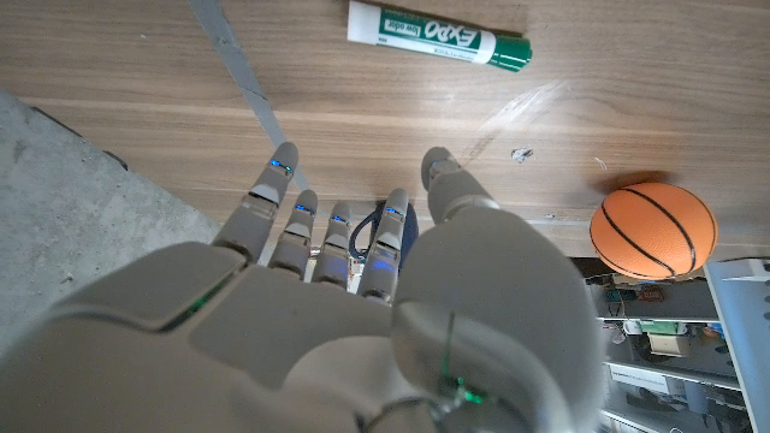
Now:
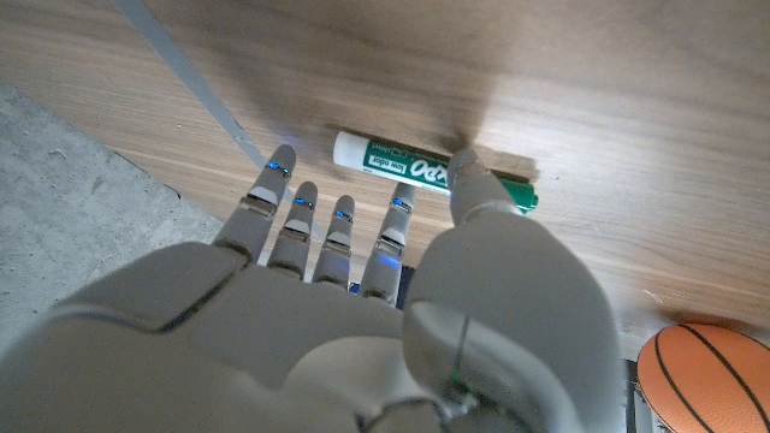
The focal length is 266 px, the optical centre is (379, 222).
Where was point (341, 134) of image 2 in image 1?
[352, 4]
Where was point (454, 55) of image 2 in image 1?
out of view
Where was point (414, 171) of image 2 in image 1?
[428, 32]
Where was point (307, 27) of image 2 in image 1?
out of view
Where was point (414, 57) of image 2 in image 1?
out of view
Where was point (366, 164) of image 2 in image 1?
[382, 30]
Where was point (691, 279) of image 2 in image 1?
[631, 131]
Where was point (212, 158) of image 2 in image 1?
[181, 86]
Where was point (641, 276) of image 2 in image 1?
[595, 139]
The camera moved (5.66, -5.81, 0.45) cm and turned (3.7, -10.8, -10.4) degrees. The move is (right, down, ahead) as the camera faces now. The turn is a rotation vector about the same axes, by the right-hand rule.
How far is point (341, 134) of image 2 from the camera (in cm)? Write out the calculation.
Same point in image 1: (352, 4)
Lens distortion: small, but non-square pixels can throw off triangulation
Depth by eye ≈ 15.4 cm
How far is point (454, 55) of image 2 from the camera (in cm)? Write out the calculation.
Same point in image 1: out of view, so can't triangulate
Depth by eye ≈ 10.2 cm
